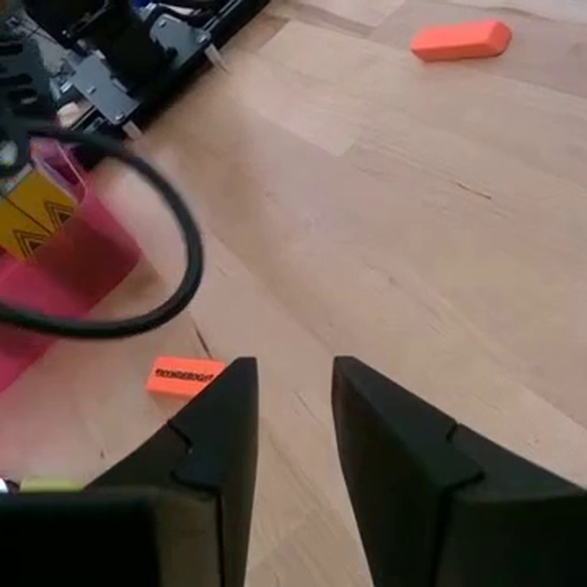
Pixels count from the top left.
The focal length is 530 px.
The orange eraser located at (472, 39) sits 30.6 cm from the gripper's fingertips.
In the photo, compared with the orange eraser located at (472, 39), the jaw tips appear lower.
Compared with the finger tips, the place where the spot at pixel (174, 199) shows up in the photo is higher.
